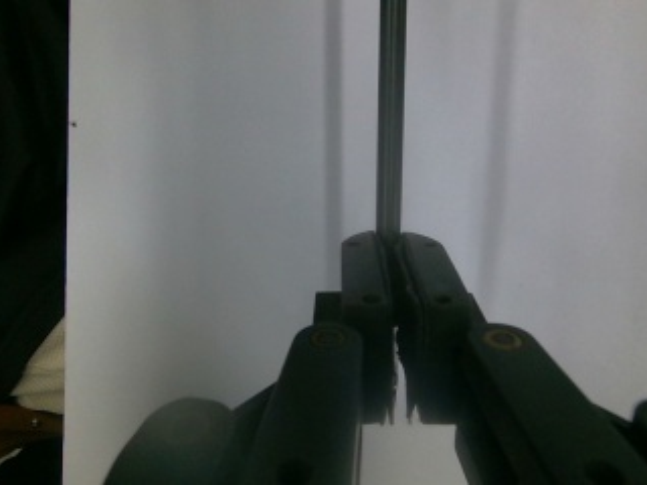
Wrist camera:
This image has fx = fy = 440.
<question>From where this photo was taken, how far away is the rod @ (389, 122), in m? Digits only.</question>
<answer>0.092</answer>
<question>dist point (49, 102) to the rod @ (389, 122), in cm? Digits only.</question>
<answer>22.4</answer>
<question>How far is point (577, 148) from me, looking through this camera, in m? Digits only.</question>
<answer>0.155</answer>
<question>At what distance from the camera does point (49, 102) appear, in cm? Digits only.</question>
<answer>24.1</answer>
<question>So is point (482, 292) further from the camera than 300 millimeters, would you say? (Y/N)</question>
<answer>N.</answer>
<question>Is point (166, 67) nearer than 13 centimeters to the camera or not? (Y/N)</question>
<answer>N.</answer>
